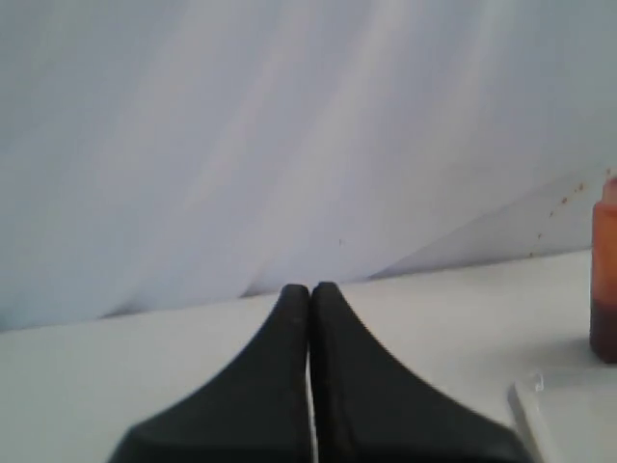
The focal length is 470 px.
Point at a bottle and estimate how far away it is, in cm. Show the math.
Location: (603, 333)
Edges: (603, 187), (603, 361)
Span in the image = 361 − 187 = 174 px
Physical span ≈ 17.5 cm
Distance = focal length × physical span ÷ span in the image = 470 × 17.5 ÷ 174 = 47.3 cm
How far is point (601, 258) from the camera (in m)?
0.469
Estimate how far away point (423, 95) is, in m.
0.637
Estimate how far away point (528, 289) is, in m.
0.634
